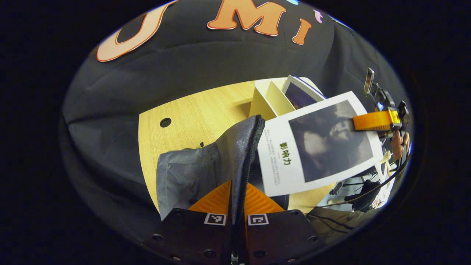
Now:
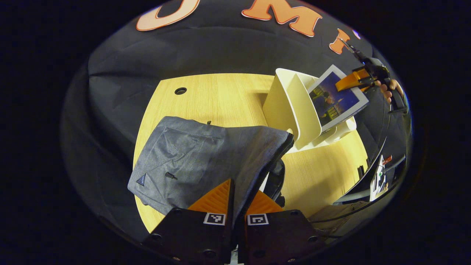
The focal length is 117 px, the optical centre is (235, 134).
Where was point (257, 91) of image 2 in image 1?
[238, 103]
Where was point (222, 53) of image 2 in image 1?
[193, 74]
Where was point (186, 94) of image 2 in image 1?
[172, 124]
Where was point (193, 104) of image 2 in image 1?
[184, 133]
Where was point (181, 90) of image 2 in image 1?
[166, 121]
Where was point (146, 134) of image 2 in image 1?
[152, 175]
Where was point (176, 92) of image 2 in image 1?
[161, 124]
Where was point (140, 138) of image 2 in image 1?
[148, 180]
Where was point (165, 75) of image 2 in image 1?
[142, 108]
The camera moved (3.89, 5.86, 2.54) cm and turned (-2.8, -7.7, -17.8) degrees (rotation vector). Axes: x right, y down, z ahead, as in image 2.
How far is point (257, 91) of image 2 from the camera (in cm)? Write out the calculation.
In image 1: (238, 103)
Lens distortion: too large to triangulate
Depth by eye ≈ 52.1 cm
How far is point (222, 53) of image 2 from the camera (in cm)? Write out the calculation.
In image 1: (193, 74)
Lens distortion: too large to triangulate
Depth by eye ≈ 41.9 cm
